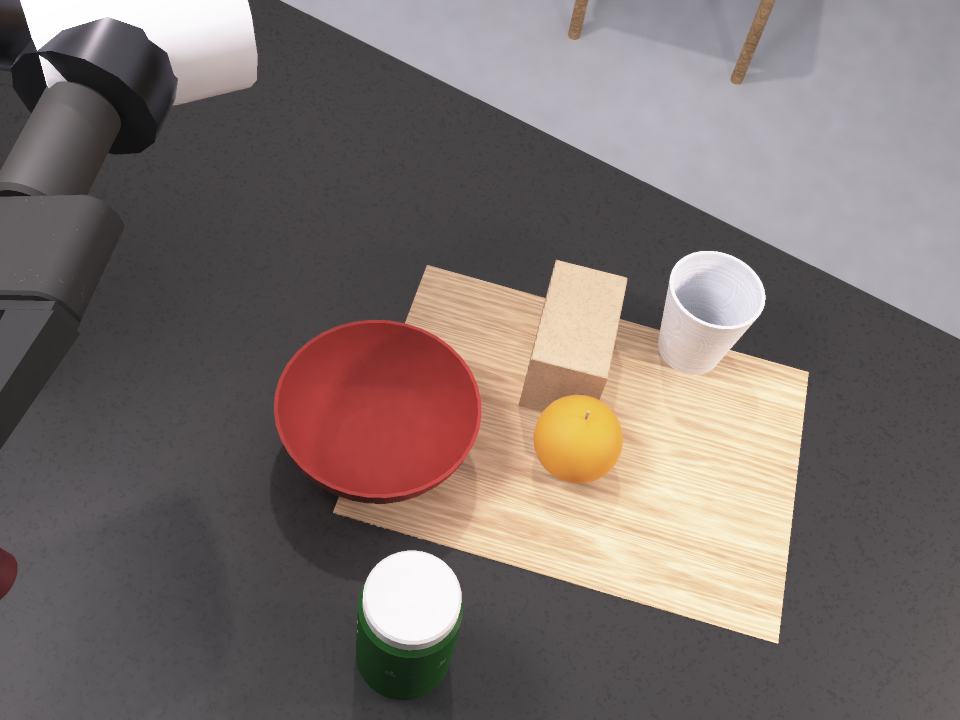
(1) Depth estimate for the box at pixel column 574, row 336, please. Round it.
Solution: The camera sees the box at pixel column 574, row 336 at a depth of 0.91 metres.
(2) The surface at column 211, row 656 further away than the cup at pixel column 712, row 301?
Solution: nope
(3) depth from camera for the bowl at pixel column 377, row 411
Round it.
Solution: Along the camera's viewing axis, the bowl at pixel column 377, row 411 is 0.93 metres out.
